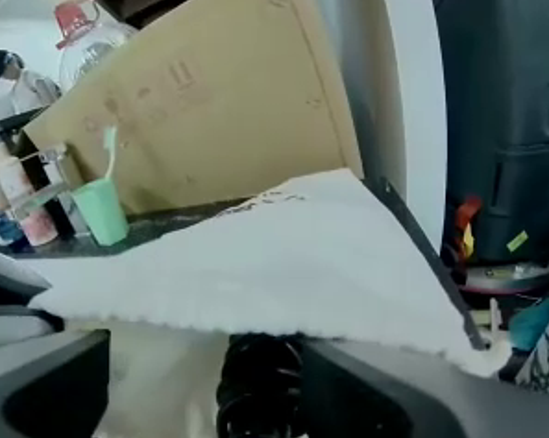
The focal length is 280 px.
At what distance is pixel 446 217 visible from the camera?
770 mm

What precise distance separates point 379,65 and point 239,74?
0.431 meters

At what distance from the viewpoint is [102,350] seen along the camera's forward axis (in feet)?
0.235

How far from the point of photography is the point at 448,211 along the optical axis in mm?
763

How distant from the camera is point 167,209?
447 mm

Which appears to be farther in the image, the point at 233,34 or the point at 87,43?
the point at 87,43

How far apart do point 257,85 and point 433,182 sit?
47.9 centimetres

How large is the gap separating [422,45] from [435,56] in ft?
0.110

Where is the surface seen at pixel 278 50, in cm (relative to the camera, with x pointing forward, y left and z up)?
(28.6, -1.1, 18.7)

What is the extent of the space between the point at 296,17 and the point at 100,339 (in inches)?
12.88

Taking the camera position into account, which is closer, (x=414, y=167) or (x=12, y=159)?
(x=12, y=159)

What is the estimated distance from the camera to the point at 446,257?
0.796 meters

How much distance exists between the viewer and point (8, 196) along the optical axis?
375 mm

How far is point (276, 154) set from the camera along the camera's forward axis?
1.226 feet

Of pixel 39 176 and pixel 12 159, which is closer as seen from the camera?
pixel 12 159

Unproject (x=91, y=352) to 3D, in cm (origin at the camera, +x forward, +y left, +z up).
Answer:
(6.5, 5.0, -4.0)

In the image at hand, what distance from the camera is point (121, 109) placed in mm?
335
